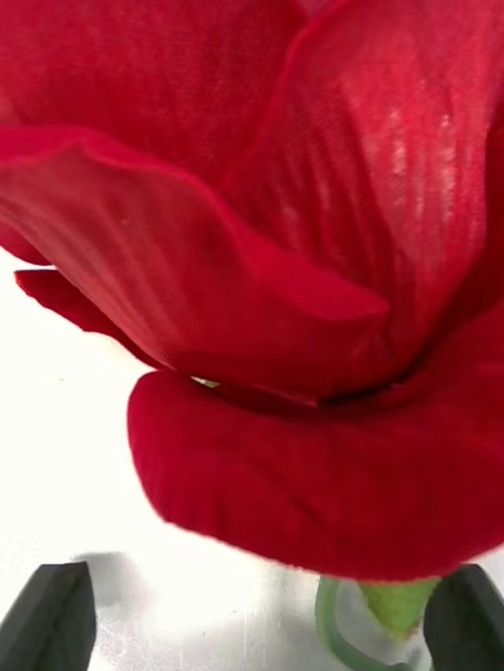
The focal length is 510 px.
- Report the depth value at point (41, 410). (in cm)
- Around 10.6 cm.
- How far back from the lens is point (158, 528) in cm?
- Around 11.0 cm.
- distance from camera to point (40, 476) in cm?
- Around 10.7 cm.
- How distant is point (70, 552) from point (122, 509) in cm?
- Around 1.5 cm.
